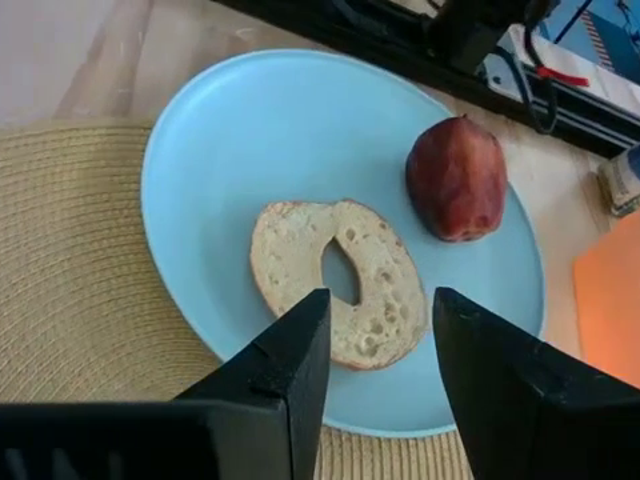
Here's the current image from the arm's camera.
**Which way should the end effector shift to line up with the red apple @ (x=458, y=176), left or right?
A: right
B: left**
A

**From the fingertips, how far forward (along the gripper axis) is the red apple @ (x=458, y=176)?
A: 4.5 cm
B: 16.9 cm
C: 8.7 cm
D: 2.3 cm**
B

